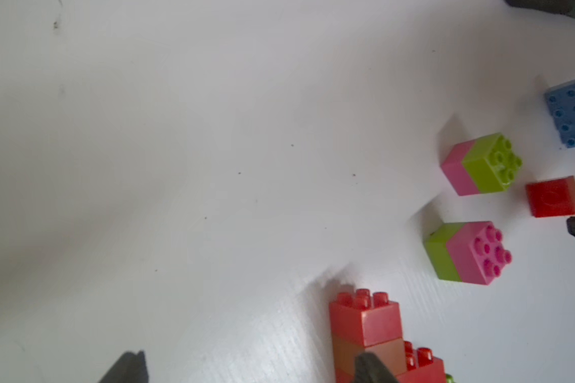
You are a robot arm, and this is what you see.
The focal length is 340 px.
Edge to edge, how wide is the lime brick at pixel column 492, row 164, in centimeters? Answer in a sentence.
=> The real width of the lime brick at pixel column 492, row 164 is roughly 3.7 centimeters.
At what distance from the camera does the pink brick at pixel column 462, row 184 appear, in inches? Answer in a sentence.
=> From the lens, the pink brick at pixel column 462, row 184 is about 11.1 inches away.
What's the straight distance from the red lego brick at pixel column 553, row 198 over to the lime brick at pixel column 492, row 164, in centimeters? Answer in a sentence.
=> From the red lego brick at pixel column 553, row 198 to the lime brick at pixel column 492, row 164 it is 12.2 centimeters.
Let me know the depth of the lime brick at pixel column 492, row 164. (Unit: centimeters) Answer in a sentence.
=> In this image, the depth of the lime brick at pixel column 492, row 164 is roughly 25.7 centimeters.
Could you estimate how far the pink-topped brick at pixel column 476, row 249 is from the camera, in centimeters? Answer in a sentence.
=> The depth of the pink-topped brick at pixel column 476, row 249 is 23.6 centimeters.
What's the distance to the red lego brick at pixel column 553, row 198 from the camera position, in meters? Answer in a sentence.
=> The camera is separated from the red lego brick at pixel column 553, row 198 by 0.318 meters.
